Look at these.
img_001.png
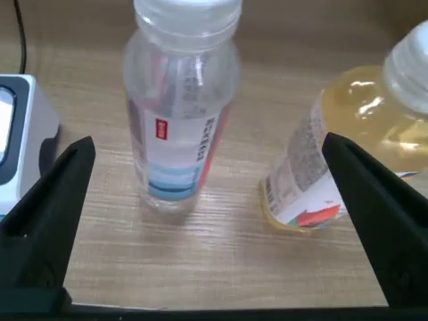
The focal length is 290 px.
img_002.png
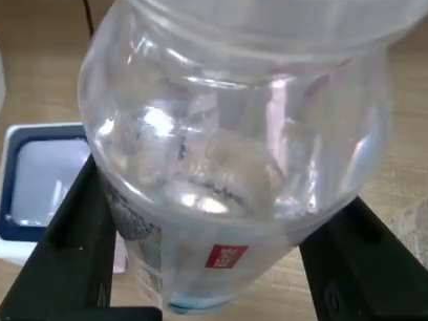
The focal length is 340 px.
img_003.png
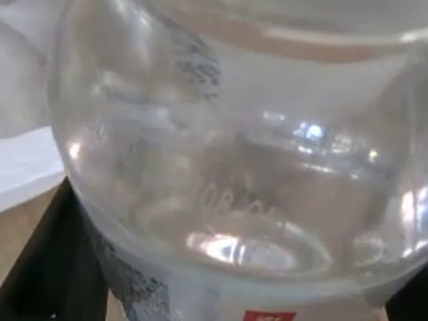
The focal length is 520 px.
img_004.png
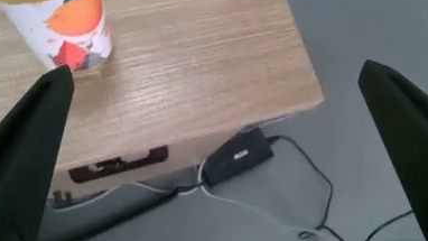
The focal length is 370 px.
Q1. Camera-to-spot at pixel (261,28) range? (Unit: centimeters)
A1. About 37 centimetres.

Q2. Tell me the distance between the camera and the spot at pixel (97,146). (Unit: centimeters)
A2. About 31 centimetres.

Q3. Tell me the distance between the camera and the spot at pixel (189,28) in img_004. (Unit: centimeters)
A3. About 35 centimetres.

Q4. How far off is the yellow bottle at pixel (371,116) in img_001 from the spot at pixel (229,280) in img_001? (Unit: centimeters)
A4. About 17 centimetres.

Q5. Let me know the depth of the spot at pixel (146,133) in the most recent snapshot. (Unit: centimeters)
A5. About 32 centimetres.

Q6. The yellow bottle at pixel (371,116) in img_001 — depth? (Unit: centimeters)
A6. About 16 centimetres.

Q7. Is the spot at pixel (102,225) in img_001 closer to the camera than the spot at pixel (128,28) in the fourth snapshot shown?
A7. Yep.

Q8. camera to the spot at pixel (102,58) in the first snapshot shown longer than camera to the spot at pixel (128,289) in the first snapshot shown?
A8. Yep.

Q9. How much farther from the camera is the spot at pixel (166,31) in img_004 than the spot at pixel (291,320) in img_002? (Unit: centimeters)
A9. 8 centimetres.

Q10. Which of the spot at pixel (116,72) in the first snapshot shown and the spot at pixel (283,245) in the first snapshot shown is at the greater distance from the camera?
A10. The spot at pixel (116,72) in the first snapshot shown.

